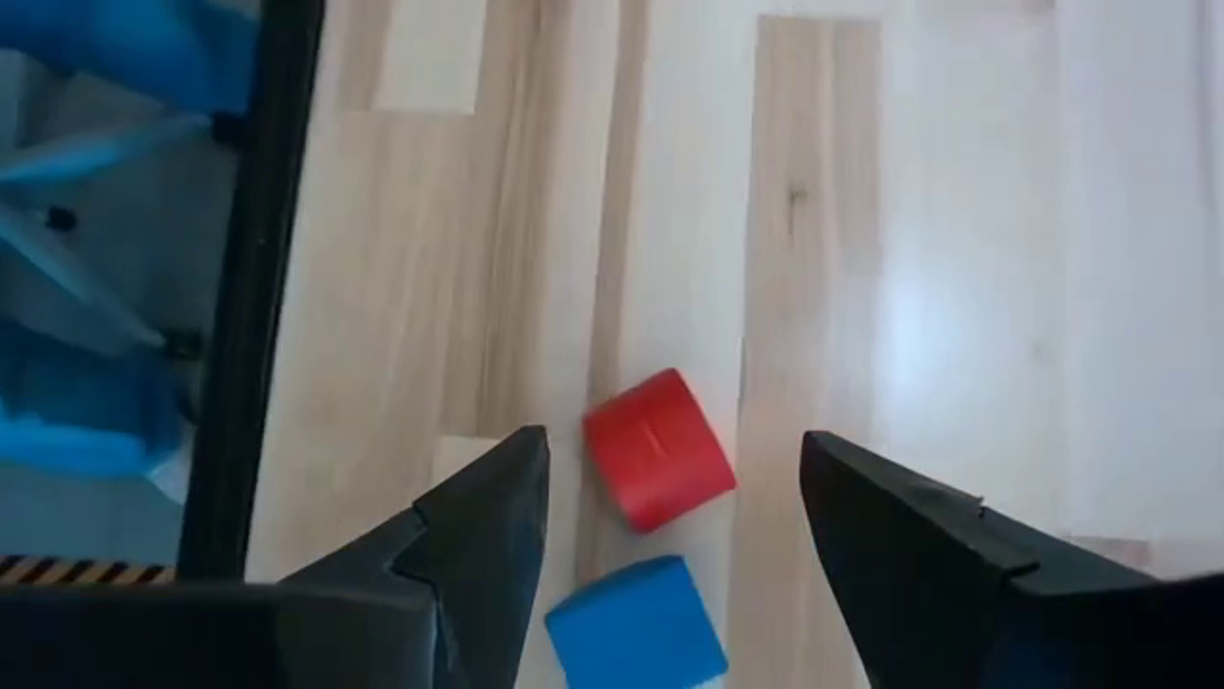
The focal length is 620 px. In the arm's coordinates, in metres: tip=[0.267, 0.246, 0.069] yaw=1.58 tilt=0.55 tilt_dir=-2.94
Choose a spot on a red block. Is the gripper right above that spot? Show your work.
Red block: at (658, 446)
Going straight down, the gripper lands at: (684, 456)
Offset right in the picture: about -0.006 m
Offset up in the picture: about 0.003 m
Picture right, in the arm's axes = (cos(yaw), sin(yaw)) = (cos(1.58), sin(1.58)) = (-0.009, 1.000)
Picture up, in the arm's axes = (-sin(yaw), cos(yaw)) = (-1.000, -0.009)
Move = offset right * picture right + offset up * picture up = -0.006 * (-0.009, 1.000) + 0.003 * (-1.000, -0.009) = (-0.003, -0.006) m
New position = tip + move = (0.267, 0.246) + (-0.003, -0.006) = (0.264, 0.240) m
Distance to move = sqrt((-0.003)^2 + (-0.006)^2) = 0.007 m
Lined up (within 0.02 m)? 0.007 < 0.02, so yes
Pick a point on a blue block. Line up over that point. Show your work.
Blue block: at (635, 622)
Going straight down, the gripper lands at: (684, 456)
Offset right in the picture: about -0.012 m
Offset up in the picture: about -0.041 m
Picture right, in the arm's axes = (cos(yaw), sin(yaw)) = (cos(1.58), sin(1.58)) = (-0.009, 1.000)
Picture up, in the arm's axes = (-sin(yaw), cos(yaw)) = (-1.000, -0.009)
Move = offset right * picture right + offset up * picture up = -0.012 * (-0.009, 1.000) + (-0.041) * (-1.000, -0.009) = (0.041, -0.012) m
New position = tip + move = (0.267, 0.246) + (0.041, -0.012) = (0.308, 0.234) m
Distance to move = sqrt(0.041^2 + (-0.012)^2) = 0.043 m
Lined up to begin with (within 0.02 m)? 0.043 >= 0.02, so no
